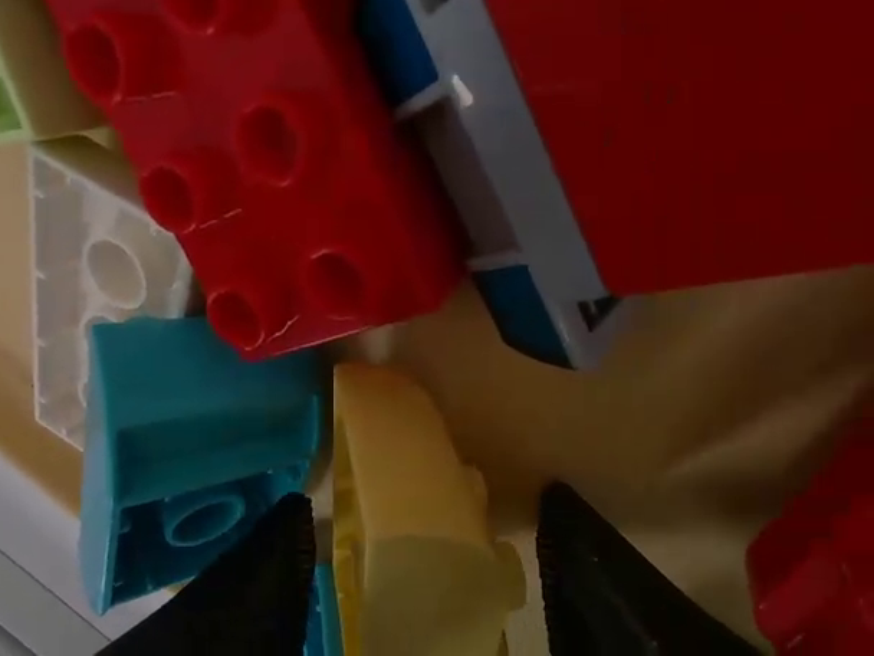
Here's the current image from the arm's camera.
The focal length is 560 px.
The teal block seen at [200, 442] lies roughly 3.9 cm from the fingertips.
The off-center distance of the yellow block seen at [421, 543] from the gripper centerline is 0.1 cm to the left.
